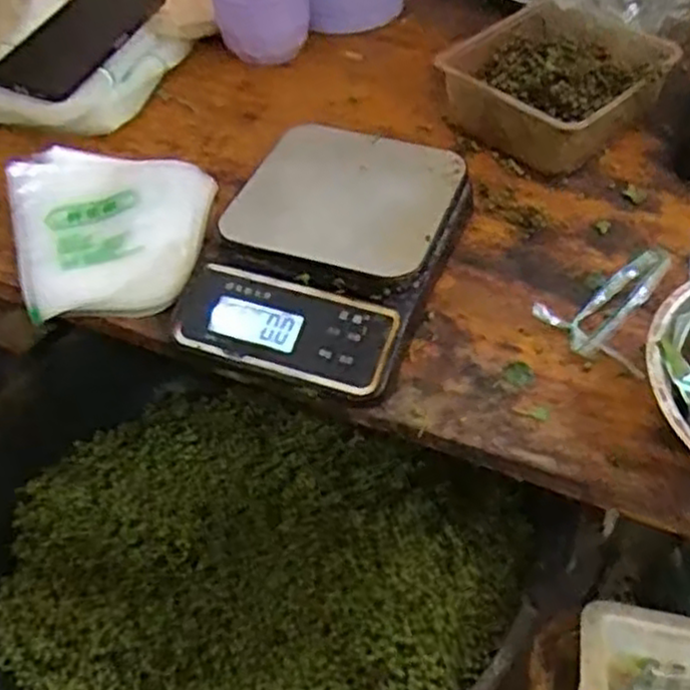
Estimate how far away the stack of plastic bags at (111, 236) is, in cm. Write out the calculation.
Opposite edges: (7, 192), (217, 192)
True span ~ 15.4 cm
Span in pixels = 217 - 7 = 210 px
Focal length ~ 770 px
Depth = focal length * true span / span in pixels = 770 * 15.4 / 210 = 56.5 cm
